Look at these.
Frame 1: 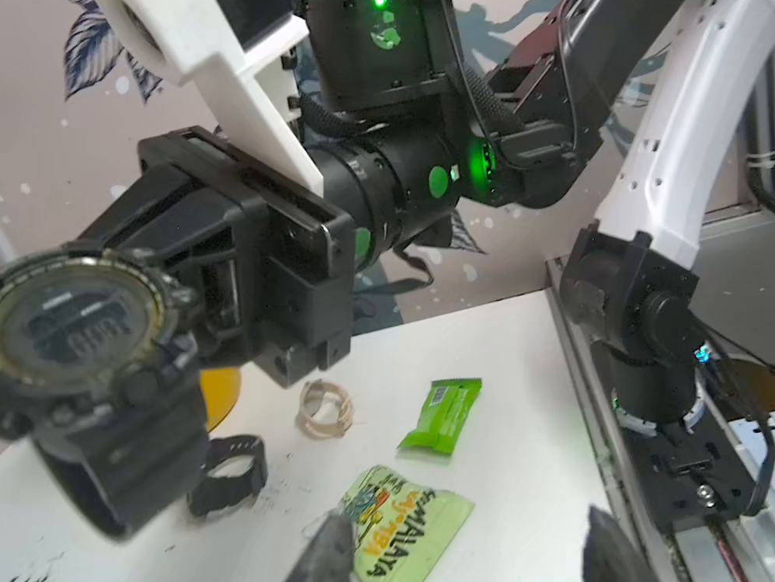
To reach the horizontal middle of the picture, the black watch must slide right.
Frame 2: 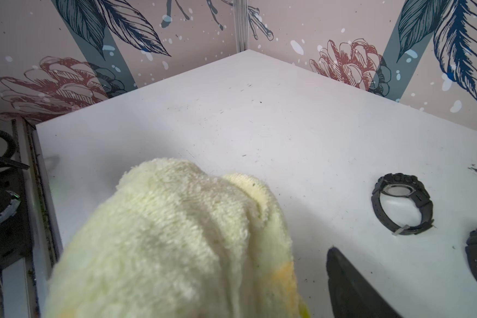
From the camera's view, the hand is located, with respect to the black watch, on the left.
